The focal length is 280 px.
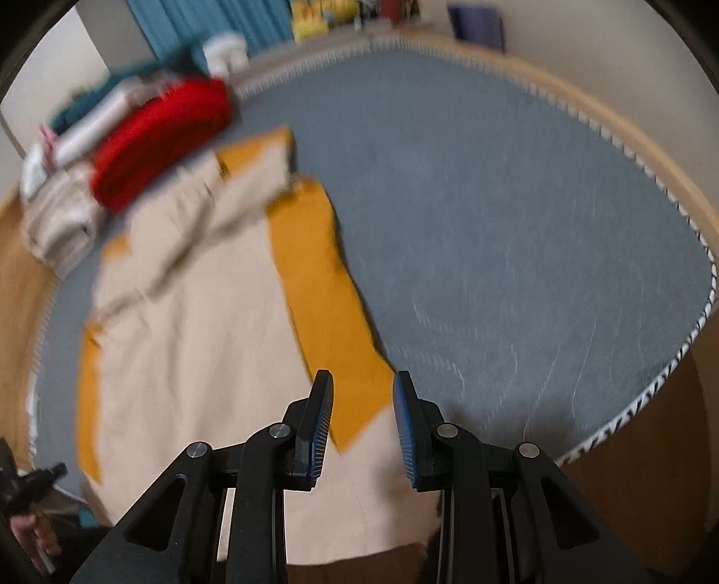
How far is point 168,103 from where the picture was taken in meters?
0.53

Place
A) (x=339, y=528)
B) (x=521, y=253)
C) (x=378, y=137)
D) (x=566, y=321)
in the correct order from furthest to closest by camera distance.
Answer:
(x=378, y=137), (x=521, y=253), (x=566, y=321), (x=339, y=528)

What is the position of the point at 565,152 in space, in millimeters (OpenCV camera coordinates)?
(336, -248, 308)

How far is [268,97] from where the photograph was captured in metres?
0.80

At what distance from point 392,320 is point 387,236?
105 millimetres

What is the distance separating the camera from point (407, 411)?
0.289 feet

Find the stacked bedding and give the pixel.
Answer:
(59,215)

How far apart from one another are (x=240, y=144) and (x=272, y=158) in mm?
271

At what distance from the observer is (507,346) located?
21.9 centimetres

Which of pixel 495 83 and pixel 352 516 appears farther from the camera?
pixel 495 83

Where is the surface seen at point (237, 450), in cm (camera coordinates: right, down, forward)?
(-3.8, 4.6, 7.2)

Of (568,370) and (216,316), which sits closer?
(568,370)

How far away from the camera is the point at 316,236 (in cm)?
31.0

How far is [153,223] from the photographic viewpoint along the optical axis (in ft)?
1.59

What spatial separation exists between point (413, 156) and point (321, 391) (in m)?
0.38

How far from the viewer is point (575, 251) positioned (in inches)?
9.33

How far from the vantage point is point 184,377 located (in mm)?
270

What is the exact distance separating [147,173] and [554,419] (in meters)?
1.14
